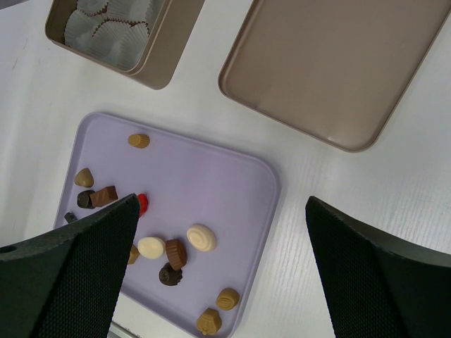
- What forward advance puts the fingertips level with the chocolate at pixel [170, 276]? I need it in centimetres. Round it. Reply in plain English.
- Looks like 3 centimetres.
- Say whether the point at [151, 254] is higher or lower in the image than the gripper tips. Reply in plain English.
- The point at [151, 254] is lower in the image.
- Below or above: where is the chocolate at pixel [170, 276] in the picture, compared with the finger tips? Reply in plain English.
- In the picture, the chocolate at pixel [170, 276] is below the finger tips.
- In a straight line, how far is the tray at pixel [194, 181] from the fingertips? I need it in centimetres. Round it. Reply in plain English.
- Looks like 19 centimetres.
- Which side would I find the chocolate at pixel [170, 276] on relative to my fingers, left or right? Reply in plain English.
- Left, judging by the image.
